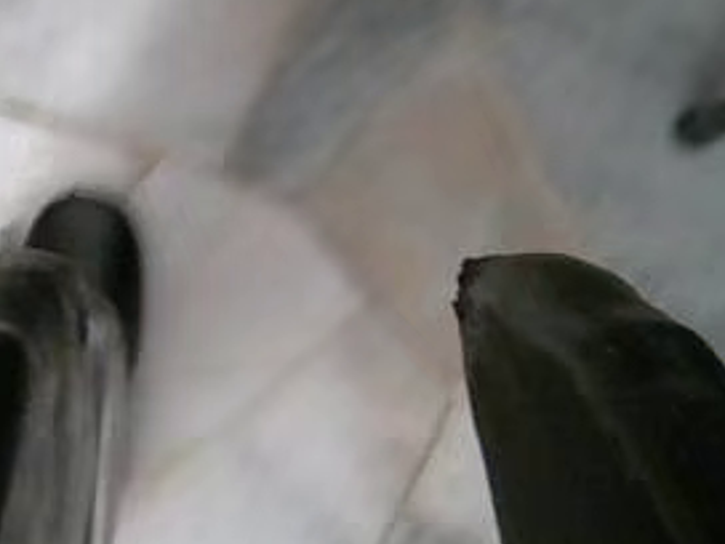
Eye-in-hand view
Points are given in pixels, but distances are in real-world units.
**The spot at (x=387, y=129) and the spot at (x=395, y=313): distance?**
11.3 centimetres

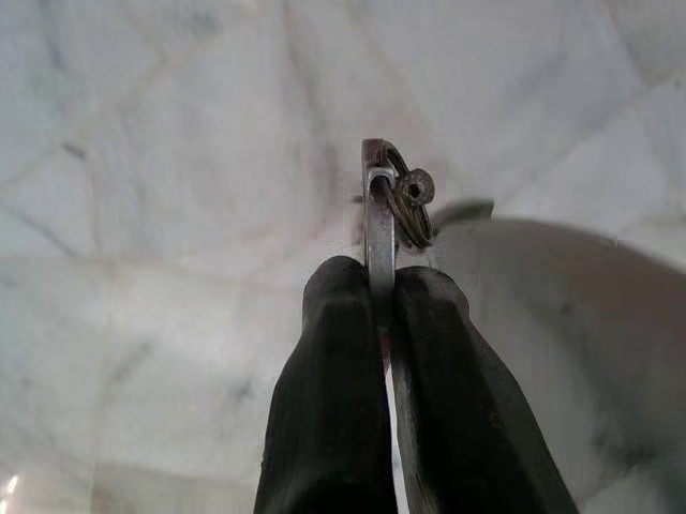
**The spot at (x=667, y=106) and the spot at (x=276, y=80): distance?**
55.0 centimetres

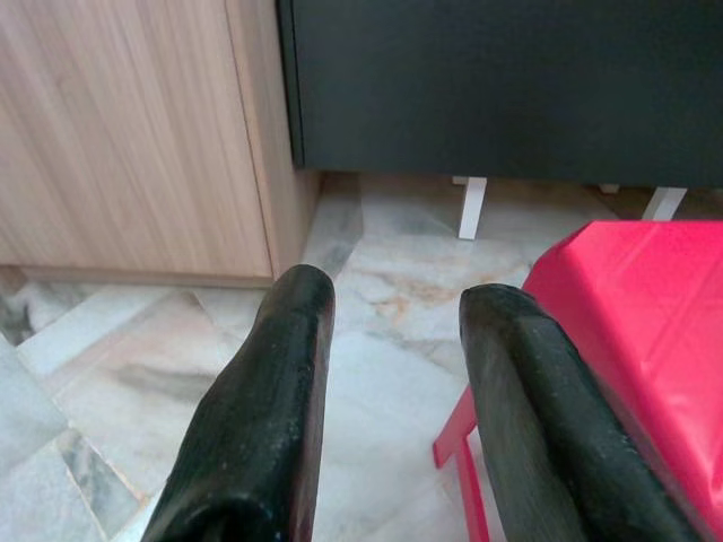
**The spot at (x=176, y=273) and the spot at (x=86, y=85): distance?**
34.0 centimetres

